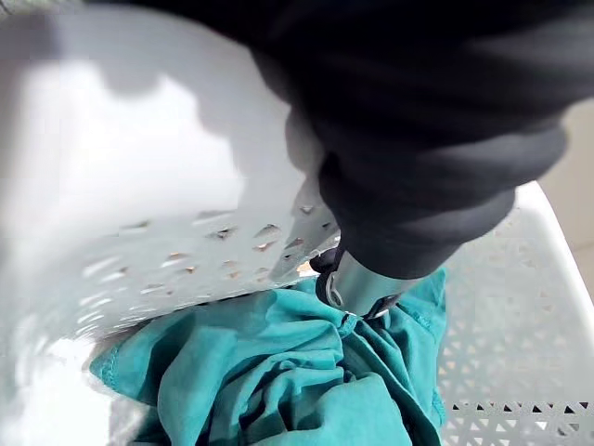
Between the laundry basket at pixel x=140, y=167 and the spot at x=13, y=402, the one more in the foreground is the laundry basket at pixel x=140, y=167.
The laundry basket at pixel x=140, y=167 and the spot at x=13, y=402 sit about 11 cm from each other.
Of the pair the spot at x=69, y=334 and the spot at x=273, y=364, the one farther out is the spot at x=273, y=364.
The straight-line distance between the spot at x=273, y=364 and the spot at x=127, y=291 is 8 cm.
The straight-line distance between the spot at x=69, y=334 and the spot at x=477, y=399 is 26 cm.
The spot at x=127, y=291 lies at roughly 9 cm from the camera.
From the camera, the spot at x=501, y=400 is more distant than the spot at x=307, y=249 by 10 cm.
